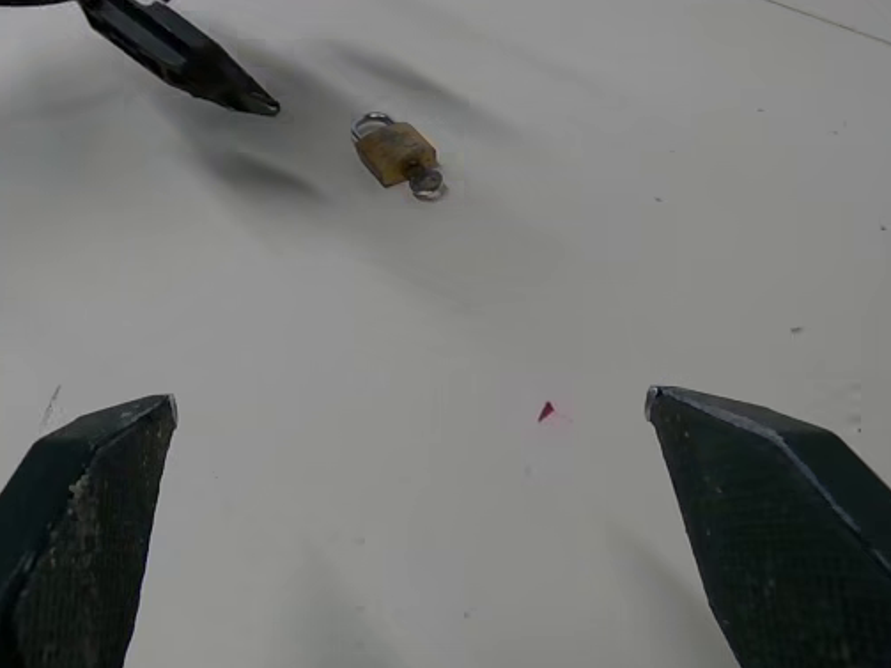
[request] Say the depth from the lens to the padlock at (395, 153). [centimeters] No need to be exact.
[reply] 26 centimeters
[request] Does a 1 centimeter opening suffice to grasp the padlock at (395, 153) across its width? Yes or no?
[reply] No
